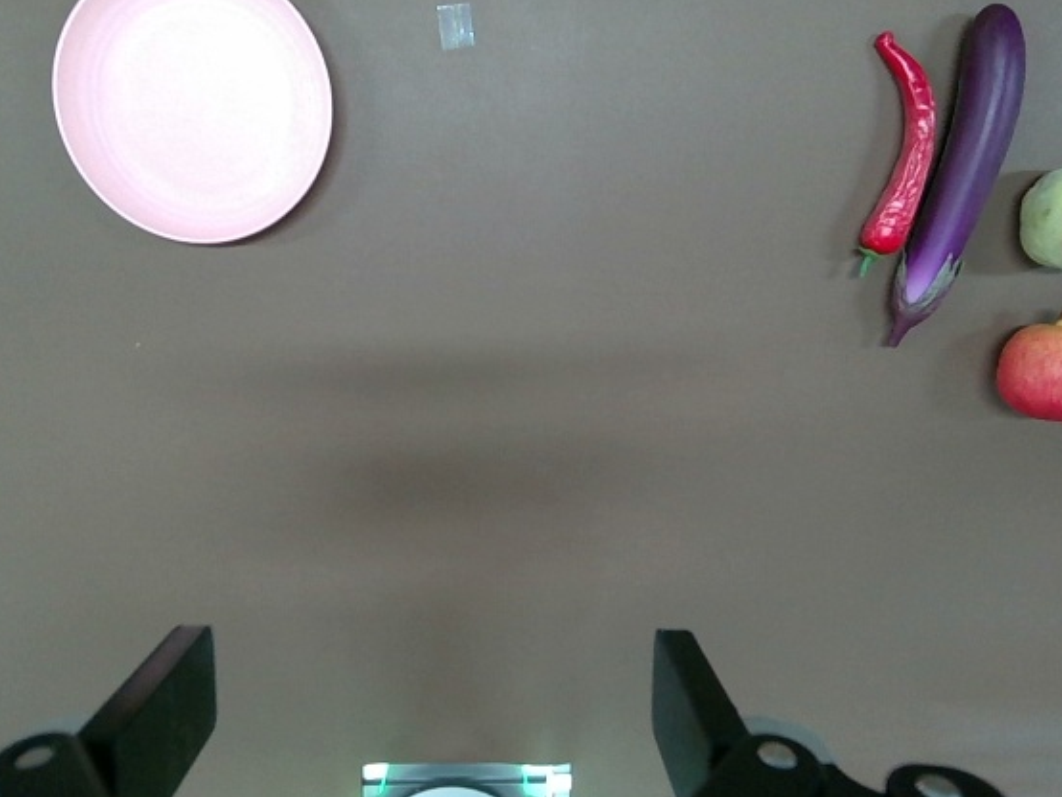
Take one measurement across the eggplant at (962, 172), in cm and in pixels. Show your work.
Actual size ≈ 22.4 cm
Edges: (919, 322), (1011, 9)
Size in the image = √((1011 − 919)² + (322 − 9)²) = 326 px
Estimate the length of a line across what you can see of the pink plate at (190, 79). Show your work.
Actual size ≈ 19.8 cm
Edges: (96, 192), (289, 0)
Size in the image = √((289 − 96)² + (192 − 0)²) = 272 px
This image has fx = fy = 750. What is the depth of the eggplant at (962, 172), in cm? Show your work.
Depth = focal length × actual size ÷ size in the image = 750 × 22.4 ÷ 326 = 51.5 cm
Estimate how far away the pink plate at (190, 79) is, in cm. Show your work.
Depth = focal length × actual size ÷ size in the image = 750 × 19.8 ÷ 272 = 54.6 cm
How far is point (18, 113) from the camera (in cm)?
55.3
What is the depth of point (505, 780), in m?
0.698
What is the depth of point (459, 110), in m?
0.554
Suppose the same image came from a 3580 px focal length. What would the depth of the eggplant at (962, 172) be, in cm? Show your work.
Depth = focal length × actual size ÷ size in the image = 3580 × 22.4 ÷ 326 = 246.0 cm
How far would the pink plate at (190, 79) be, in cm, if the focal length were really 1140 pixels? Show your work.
Depth = focal length × actual size ÷ size in the image = 1140 × 19.8 ÷ 272 = 83.0 cm
